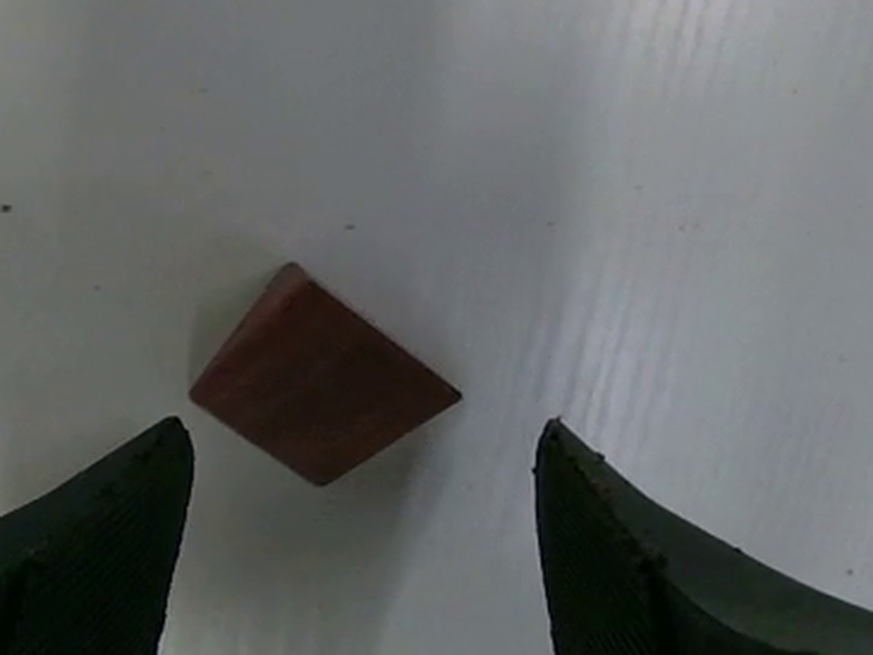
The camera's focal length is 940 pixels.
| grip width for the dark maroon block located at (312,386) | 3 cm |
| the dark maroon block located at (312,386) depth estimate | 15 cm |
